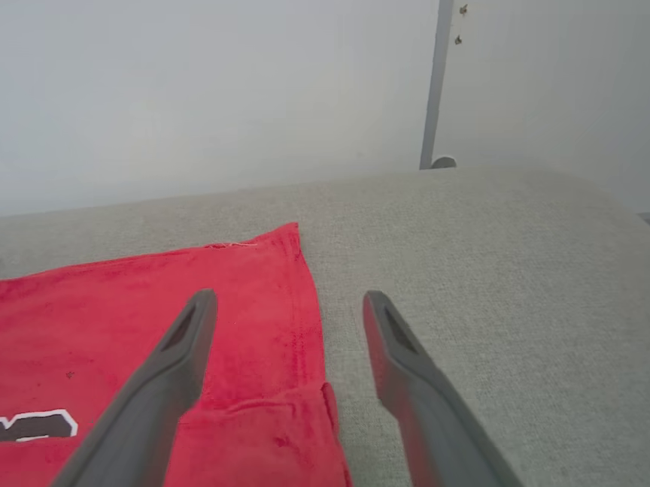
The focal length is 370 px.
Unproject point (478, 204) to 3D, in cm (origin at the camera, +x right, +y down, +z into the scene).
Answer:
(13.9, -3.5, 35.7)

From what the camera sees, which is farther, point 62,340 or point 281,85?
point 281,85

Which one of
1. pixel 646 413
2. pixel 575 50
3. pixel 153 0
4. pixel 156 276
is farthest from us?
pixel 575 50

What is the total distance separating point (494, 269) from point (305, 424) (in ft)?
0.587

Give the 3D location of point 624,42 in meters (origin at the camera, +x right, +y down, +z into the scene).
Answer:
(0.426, -0.287, 0.553)

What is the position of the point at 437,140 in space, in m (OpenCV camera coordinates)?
(0.179, -0.165, 0.616)

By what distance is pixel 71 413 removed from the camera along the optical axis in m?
0.199

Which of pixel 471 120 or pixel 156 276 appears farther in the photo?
pixel 471 120

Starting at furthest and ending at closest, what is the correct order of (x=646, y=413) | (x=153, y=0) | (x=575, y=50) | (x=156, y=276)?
1. (x=575, y=50)
2. (x=153, y=0)
3. (x=156, y=276)
4. (x=646, y=413)

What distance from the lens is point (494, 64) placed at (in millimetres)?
549

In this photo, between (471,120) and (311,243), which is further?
(471,120)

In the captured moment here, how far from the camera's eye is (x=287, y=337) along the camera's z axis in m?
0.236

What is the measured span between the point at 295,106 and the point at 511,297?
38.1 cm

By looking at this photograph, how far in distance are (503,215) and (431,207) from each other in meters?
0.060

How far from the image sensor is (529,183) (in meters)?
0.395

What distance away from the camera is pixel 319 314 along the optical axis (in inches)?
9.79

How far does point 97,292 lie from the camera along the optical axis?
0.271 metres

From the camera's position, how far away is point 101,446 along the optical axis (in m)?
0.058

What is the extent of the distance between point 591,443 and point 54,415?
28.5cm

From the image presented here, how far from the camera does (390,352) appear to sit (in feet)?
0.289

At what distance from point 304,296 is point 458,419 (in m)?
0.193

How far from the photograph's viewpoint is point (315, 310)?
25.1cm

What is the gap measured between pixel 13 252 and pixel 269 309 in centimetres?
26.8
